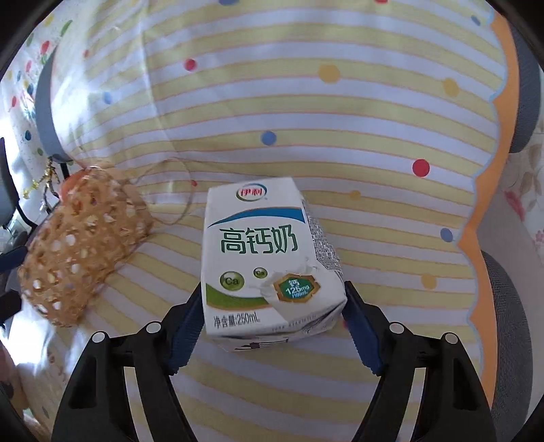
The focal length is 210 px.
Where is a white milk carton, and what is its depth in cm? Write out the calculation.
Location: (261, 261)
Edge pixels: (201, 273), (334, 250)
Size in the image = sqrt((334 - 201)**2 + (273 - 250)**2) = 135 px
Real size ~ 7.2 cm
Depth = focal length * real size / size in the image = 210 * 7.2 / 135 = 11.2 cm
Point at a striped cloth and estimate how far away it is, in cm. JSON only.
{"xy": [306, 112], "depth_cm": 12.5}
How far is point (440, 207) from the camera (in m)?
0.138
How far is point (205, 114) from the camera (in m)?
0.134
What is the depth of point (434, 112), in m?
0.095
